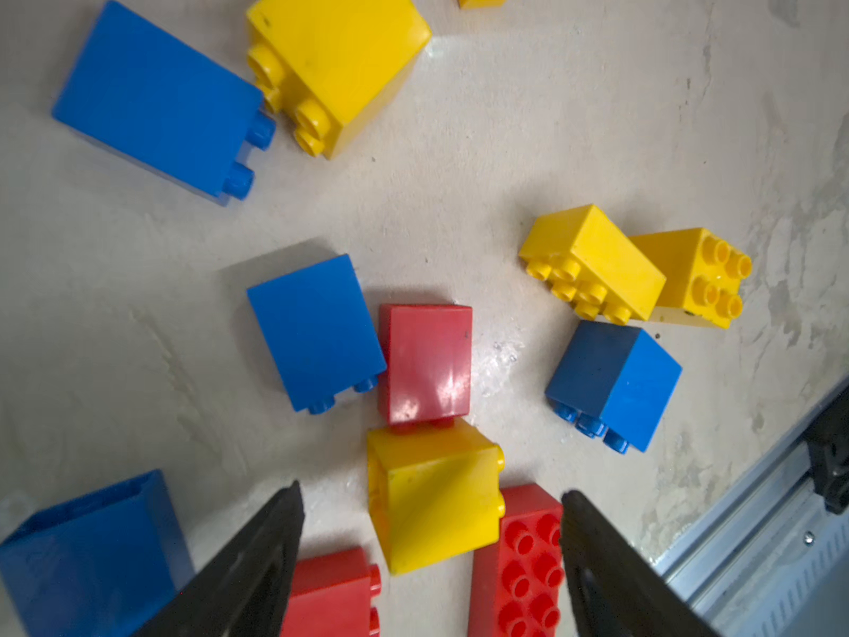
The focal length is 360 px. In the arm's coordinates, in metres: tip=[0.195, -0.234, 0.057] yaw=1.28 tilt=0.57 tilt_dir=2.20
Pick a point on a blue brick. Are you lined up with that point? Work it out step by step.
Blue brick: at (150, 98)
Spot straight below the gripper: (410, 484)
Offset right in the image ≈ -0.066 m
Offset up in the image ≈ 0.102 m
Image right, in the arm's axes = (cos(yaw), sin(yaw)) = (cos(1.28), sin(1.28)) = (0.287, 0.958)
Image up, in the arm's axes = (-sin(yaw), cos(yaw)) = (-0.958, 0.287)
Move = offset right × image right + offset up × image up = -0.066 × (0.287, 0.958) + 0.102 × (-0.958, 0.287) = (-0.117, -0.034) m
New position = tip + move = (0.195, -0.234) + (-0.117, -0.034) = (0.078, -0.268) m
Distance to move = √((-0.117)² + (-0.034)²) = 0.122 m
Lined up (within 0.02 m)? 0.122 ≥ 0.02, so no
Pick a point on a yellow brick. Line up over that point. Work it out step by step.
Yellow brick: at (437, 507)
Spot straight below the gripper: (410, 484)
Offset right in the image ≈ 0.009 m
Offset up in the image ≈ -0.009 m
Image right, in the arm's axes = (cos(yaw), sin(yaw)) = (cos(1.28), sin(1.28)) = (0.287, 0.958)
Image up, in the arm's axes = (-sin(yaw), cos(yaw)) = (-0.958, 0.287)
Move = offset right × image right + offset up × image up = 0.009 × (0.287, 0.958) + (-0.009) × (-0.958, 0.287) = (0.011, 0.006) m
New position = tip + move = (0.195, -0.234) + (0.011, 0.006) = (0.206, -0.228) m
Distance to move = √(0.011² + 0.006²) = 0.013 m
Lined up already (within 0.02 m)? 0.013 < 0.02, so yes
